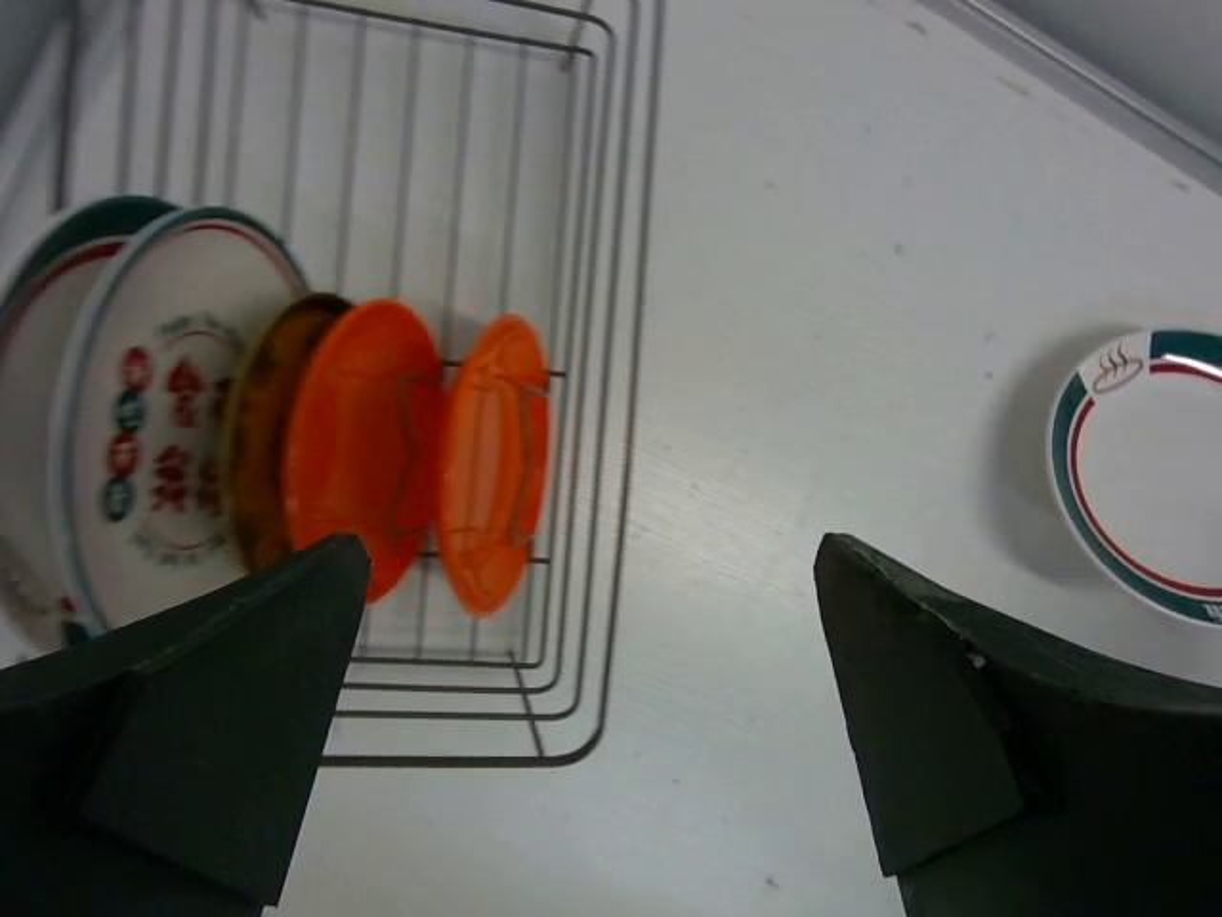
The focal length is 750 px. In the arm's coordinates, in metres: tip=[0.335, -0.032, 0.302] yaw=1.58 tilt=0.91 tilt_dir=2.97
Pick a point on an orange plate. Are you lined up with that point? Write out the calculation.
Orange plate: at (493, 444)
Where the gripper would land if lowered vertically: (504, 505)
Error right in the image ≈ -0.007 m
Error up in the image ≈ 0.031 m
Image right, in the arm's axes = (cos(yaw), sin(yaw)) = (cos(1.58), sin(1.58)) = (-0.009, 1.000)
Image up, in the arm's axes = (-sin(yaw), cos(yaw)) = (-1.000, -0.009)
Move = error right × image right + error up × image up = -0.007 × (-0.009, 1.000) + 0.031 × (-1.000, -0.009) = (-0.031, -0.007) m
New position = tip + move = (0.335, -0.032) + (-0.031, -0.007) = (0.304, -0.039) m
Distance to move = √((-0.031)² + (-0.007)²) = 0.032 m
Lined up (within 0.02 m)? 0.032 ≥ 0.02, so no
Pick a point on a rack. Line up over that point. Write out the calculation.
Rack: at (447, 157)
Where the gripper would land if lowered vertically: (504, 505)
Error right in the image ≈ -0.028 m
Error up in the image ≈ 0.203 m
Image right, in the arm's axes = (cos(yaw), sin(yaw)) = (cos(1.58), sin(1.58)) = (-0.009, 1.000)
Image up, in the arm's axes = (-sin(yaw), cos(yaw)) = (-1.000, -0.009)
Move = error right × image right + error up × image up = -0.028 × (-0.009, 1.000) + 0.203 × (-1.000, -0.009) = (-0.203, -0.030) m
New position = tip + move = (0.335, -0.032) + (-0.203, -0.030) = (0.132, -0.062) m
Distance to move = √((-0.203)² + (-0.030)²) = 0.205 m
Already lined up (within 0.02 m)? 0.205 ≥ 0.02, so no
